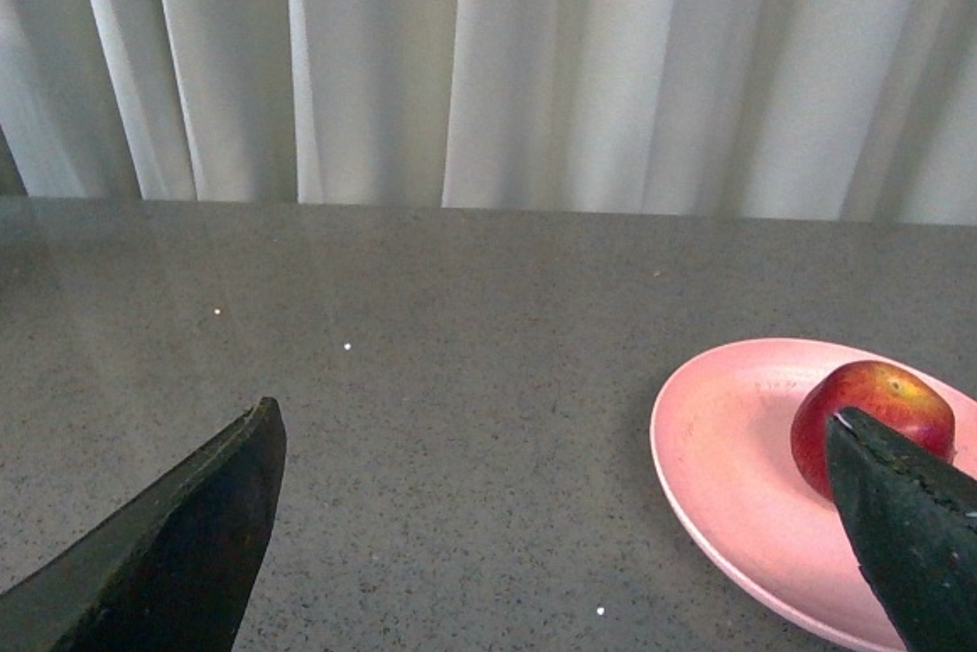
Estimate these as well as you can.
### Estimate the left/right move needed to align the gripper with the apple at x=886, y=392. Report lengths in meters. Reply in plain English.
Taken left-right from the claw, the apple at x=886, y=392 is located 0.205 m right.

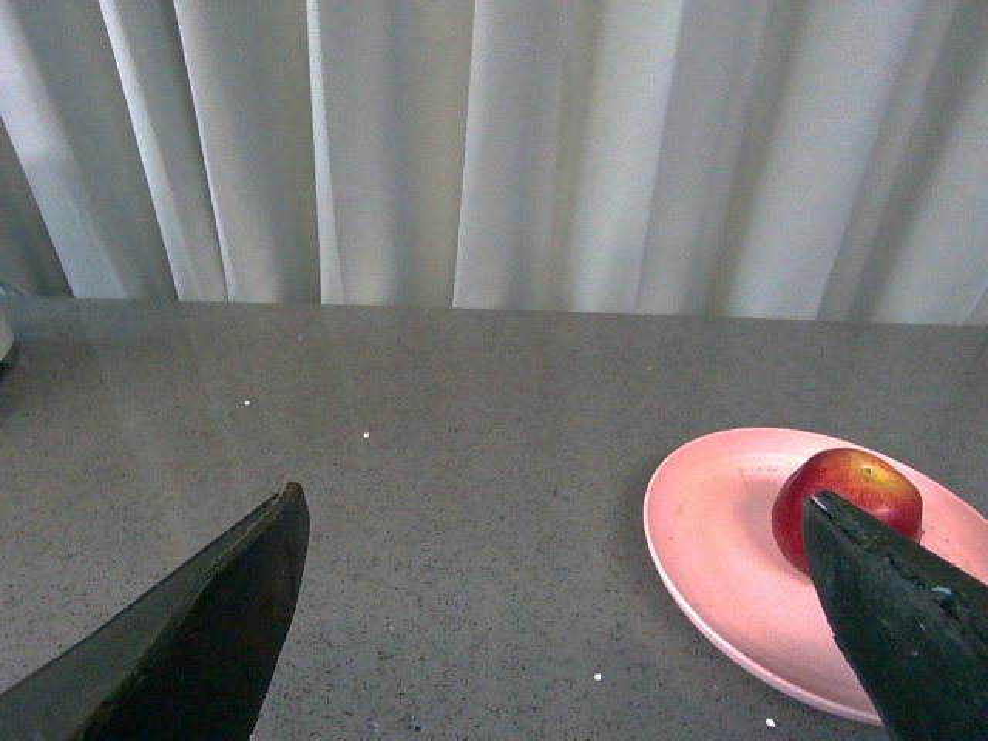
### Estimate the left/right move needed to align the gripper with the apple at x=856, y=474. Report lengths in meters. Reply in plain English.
Taken left-right from the claw, the apple at x=856, y=474 is located 0.204 m right.

